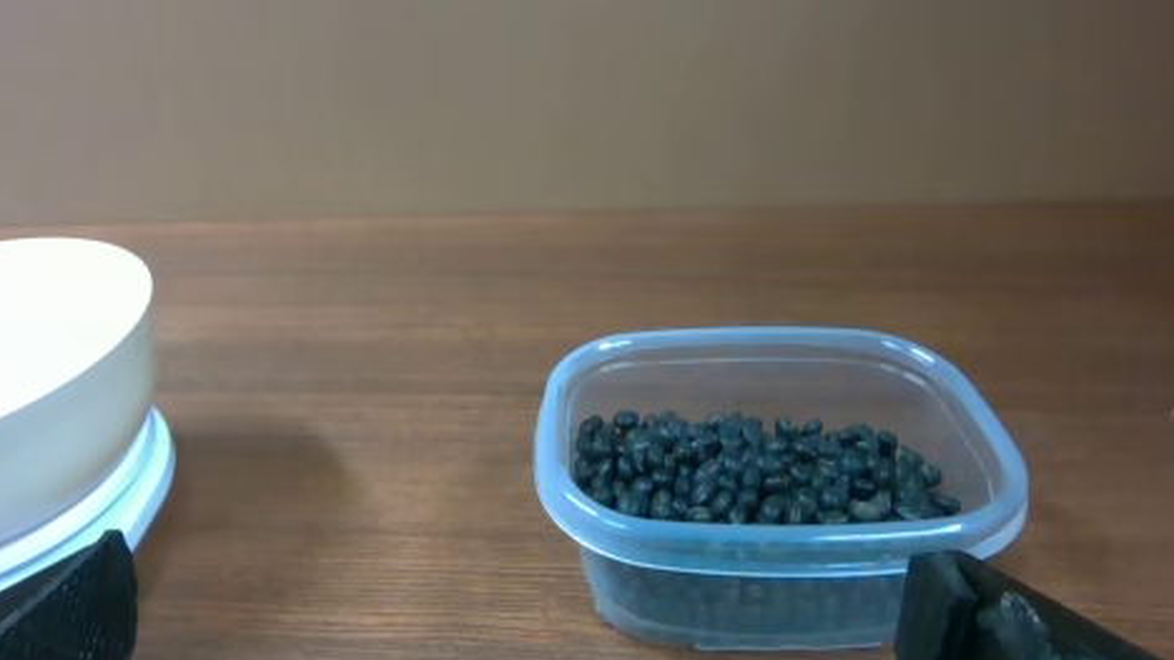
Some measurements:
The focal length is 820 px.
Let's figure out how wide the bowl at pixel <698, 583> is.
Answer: 0.155 m
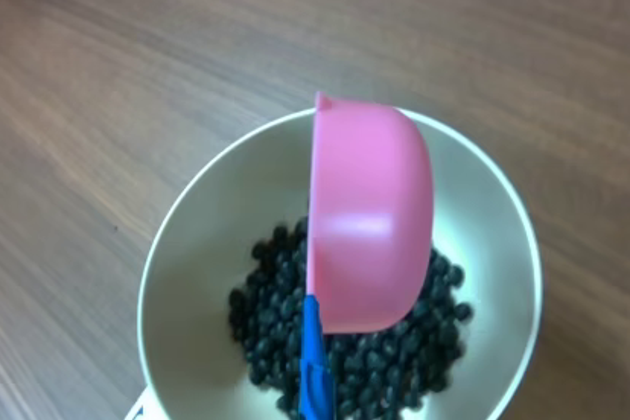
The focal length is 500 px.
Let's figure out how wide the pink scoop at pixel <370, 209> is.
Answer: 0.031 m
